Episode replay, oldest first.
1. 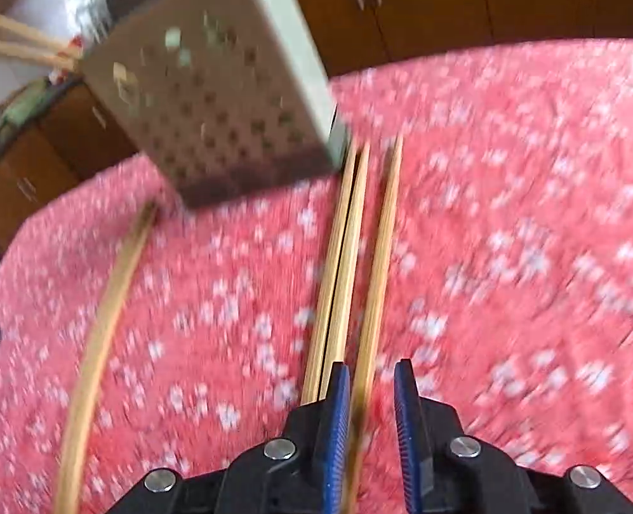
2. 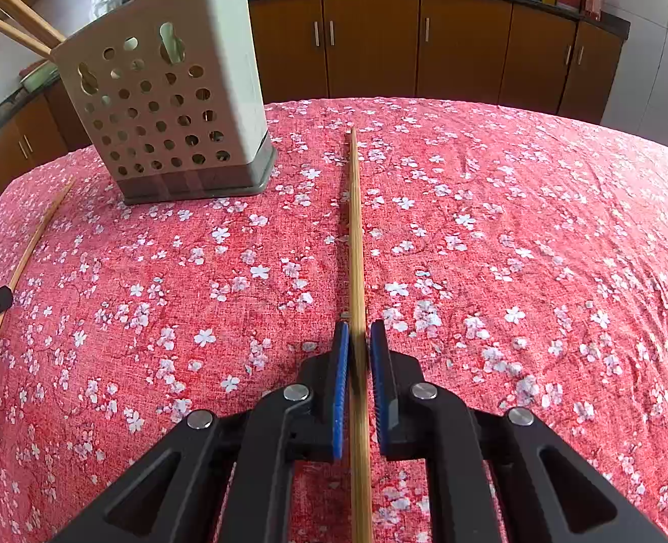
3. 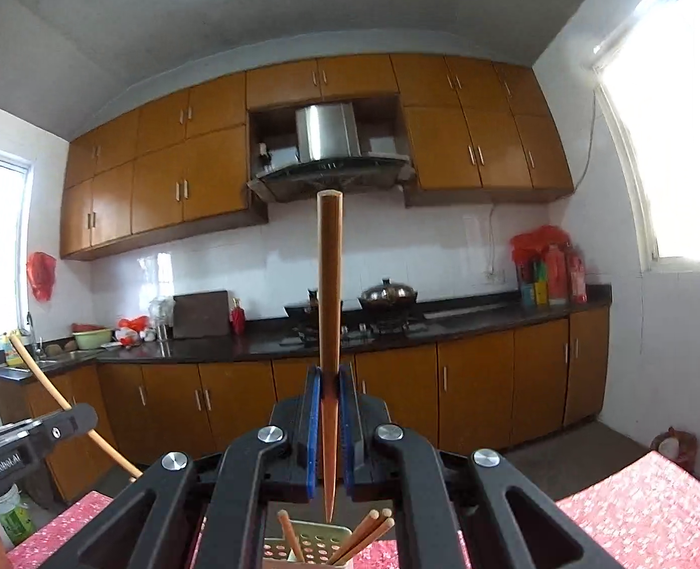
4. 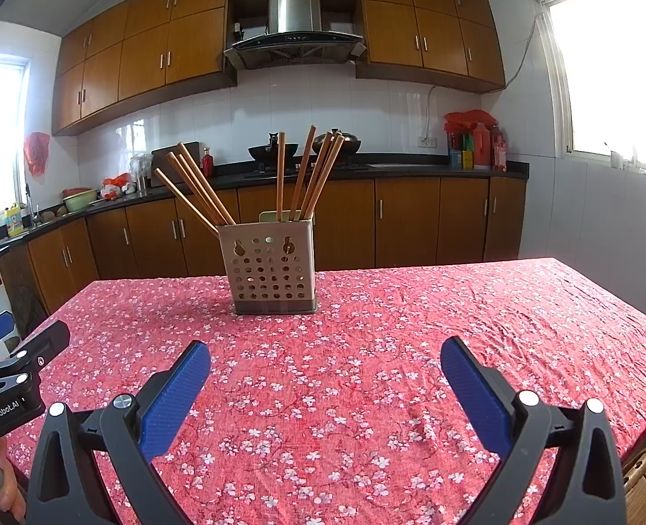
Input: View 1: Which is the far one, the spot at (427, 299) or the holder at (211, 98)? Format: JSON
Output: {"answer": "holder at (211, 98)"}
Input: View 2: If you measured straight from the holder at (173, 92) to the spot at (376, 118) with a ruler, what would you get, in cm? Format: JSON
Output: {"answer_cm": 17.4}
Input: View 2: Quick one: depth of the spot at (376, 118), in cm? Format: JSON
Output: {"answer_cm": 24.8}
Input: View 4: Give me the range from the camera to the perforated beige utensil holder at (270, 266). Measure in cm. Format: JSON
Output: {"answer_cm": 37.7}
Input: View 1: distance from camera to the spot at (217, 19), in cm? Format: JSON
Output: {"answer_cm": 16.4}
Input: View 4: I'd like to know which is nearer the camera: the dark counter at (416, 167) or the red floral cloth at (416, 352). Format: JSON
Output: {"answer": "red floral cloth"}
